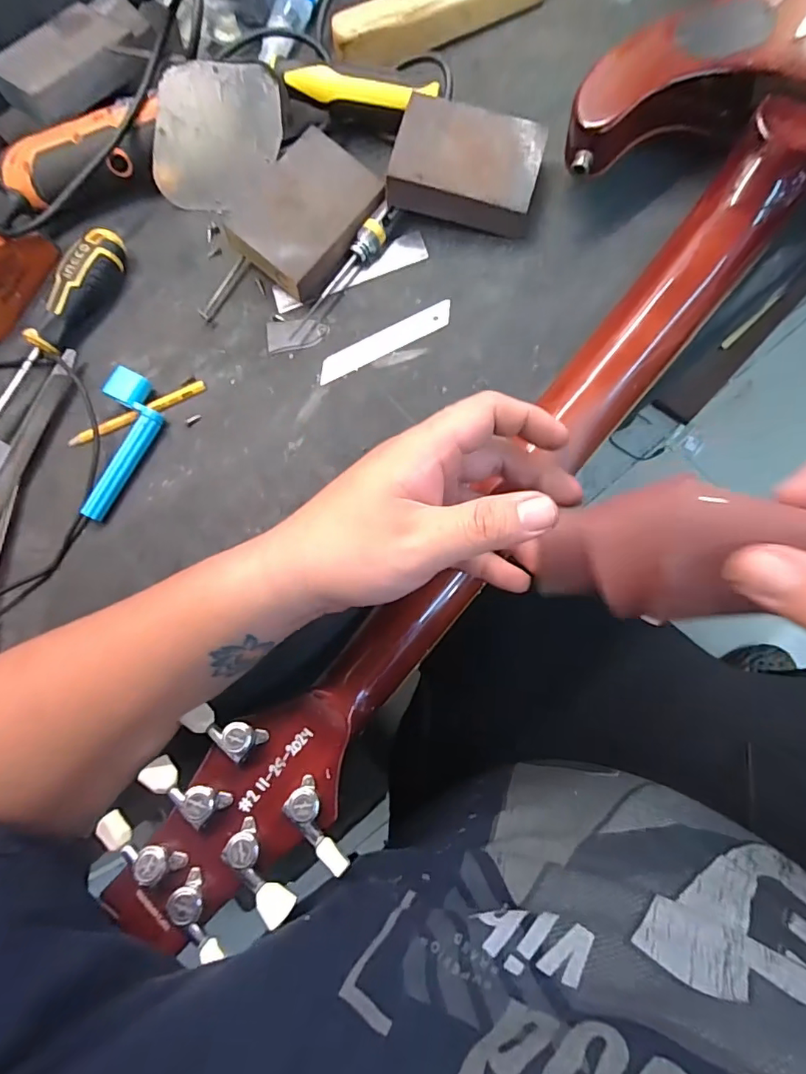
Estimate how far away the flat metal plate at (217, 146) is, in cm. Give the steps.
Edges: (217, 61), (217, 214)
Real size ≈ 11.3 cm
Size in the image = 214 − 61 = 153 px
Focal length ≈ 510 px
Distance from the camera = focal length × real size ÷ size in the image = 510 × 11.3 ÷ 153 = 37.7 cm
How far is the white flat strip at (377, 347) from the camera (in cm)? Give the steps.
Edges: (320, 375), (450, 310)
Real size ≈ 10.5 cm
Size in the image = √((450 − 320)² + (375 − 310)²) = 145 px
Distance from the camera = focal length × real size ÷ size in the image = 510 × 10.5 ÷ 145 = 36.9 cm
